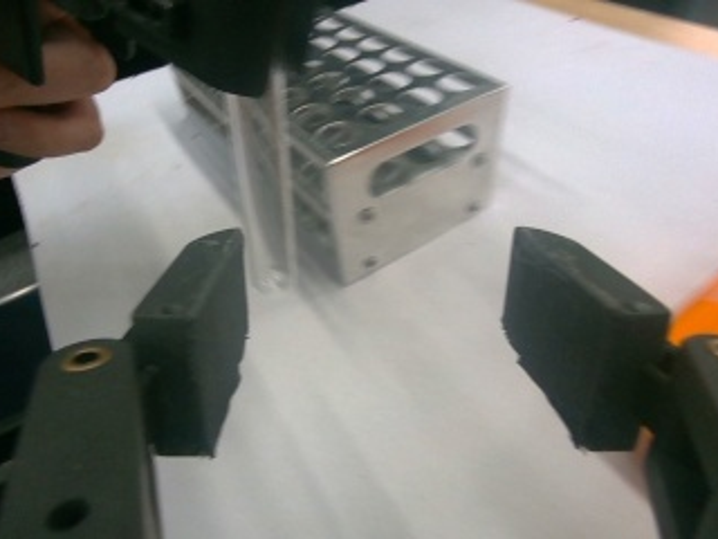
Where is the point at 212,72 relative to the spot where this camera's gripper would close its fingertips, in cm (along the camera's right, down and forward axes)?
(-3.8, -5.1, -0.4)

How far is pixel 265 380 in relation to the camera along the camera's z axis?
215 mm

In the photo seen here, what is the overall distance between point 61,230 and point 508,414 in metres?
0.284

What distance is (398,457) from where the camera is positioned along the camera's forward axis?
18.7 centimetres

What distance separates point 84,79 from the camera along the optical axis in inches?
6.37

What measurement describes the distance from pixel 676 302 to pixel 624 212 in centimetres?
6.5

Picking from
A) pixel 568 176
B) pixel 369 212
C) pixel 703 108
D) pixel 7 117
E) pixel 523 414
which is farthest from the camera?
pixel 703 108

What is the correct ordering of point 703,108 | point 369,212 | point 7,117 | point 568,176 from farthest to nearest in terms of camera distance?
point 703,108 > point 568,176 > point 369,212 > point 7,117

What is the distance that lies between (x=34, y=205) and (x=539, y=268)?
349mm

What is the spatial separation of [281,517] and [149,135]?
0.313 m

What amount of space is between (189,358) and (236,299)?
0.074 feet

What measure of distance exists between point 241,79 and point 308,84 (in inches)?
5.96

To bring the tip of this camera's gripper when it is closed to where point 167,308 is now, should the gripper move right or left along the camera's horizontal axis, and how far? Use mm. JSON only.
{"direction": "left", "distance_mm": 34}

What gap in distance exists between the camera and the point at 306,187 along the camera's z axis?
9.28 inches

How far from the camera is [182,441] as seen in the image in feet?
0.247

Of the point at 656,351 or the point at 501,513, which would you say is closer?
the point at 656,351

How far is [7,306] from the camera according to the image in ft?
1.084

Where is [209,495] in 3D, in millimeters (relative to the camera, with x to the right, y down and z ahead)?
(-56, 85, 182)

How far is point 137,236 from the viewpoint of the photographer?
293 millimetres

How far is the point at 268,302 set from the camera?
24.7 cm

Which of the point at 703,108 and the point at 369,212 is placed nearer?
the point at 369,212

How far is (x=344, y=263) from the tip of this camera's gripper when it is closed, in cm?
12.9

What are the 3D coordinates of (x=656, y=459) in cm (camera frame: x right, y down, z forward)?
(4.4, 2.8, 7.3)

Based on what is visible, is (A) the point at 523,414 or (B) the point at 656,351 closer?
(B) the point at 656,351

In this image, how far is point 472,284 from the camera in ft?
0.805

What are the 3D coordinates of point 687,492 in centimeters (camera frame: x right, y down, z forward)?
(4.4, 3.0, 6.6)

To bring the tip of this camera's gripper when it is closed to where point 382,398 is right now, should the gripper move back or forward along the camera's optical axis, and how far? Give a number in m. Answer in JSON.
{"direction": "forward", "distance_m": 0.092}
